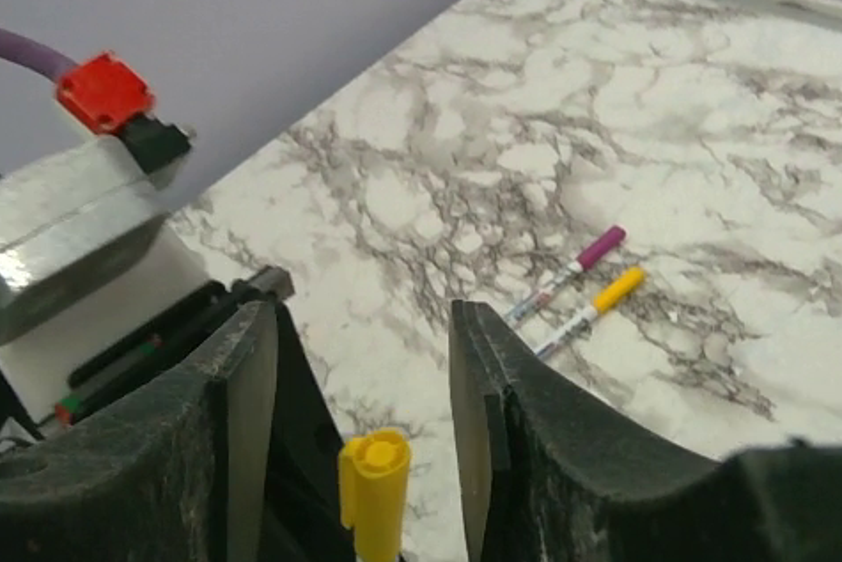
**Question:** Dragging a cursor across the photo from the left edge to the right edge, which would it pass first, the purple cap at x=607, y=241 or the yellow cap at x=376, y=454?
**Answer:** the yellow cap

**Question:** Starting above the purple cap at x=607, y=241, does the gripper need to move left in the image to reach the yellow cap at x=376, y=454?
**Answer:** yes

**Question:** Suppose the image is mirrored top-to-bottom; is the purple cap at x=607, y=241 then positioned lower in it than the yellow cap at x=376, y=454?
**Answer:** yes

